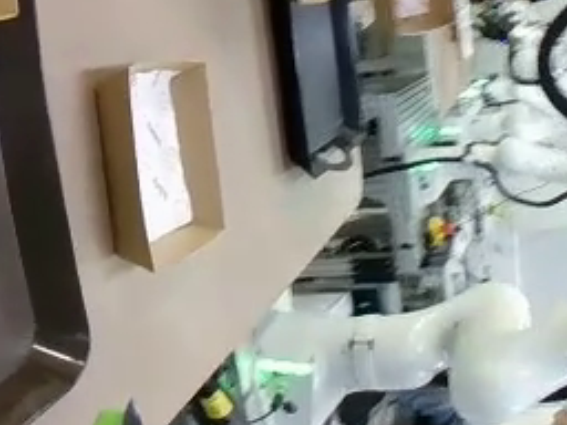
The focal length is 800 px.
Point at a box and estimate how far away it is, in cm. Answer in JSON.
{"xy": [120, 120], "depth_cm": 52.3}
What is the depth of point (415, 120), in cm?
286.7
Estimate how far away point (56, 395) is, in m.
0.413
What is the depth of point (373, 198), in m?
2.683
